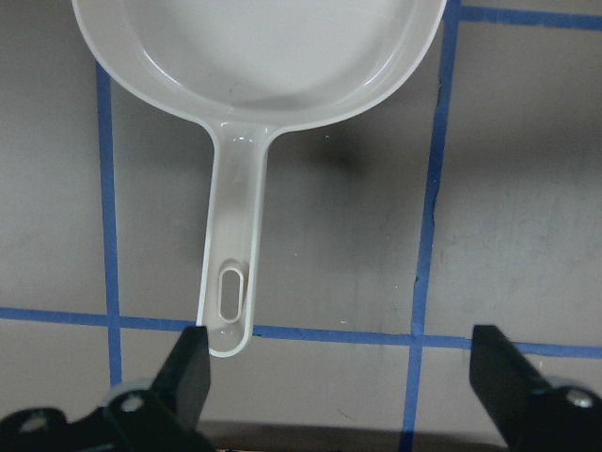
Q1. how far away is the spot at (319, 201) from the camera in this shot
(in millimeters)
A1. 325mm.

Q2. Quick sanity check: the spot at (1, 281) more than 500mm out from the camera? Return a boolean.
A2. False

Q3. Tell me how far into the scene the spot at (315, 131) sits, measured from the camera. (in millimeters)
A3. 314mm.

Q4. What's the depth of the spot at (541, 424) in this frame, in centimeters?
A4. 8cm.

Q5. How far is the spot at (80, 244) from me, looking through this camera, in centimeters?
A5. 34cm.

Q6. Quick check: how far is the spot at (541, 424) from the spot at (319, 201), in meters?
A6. 0.25m.

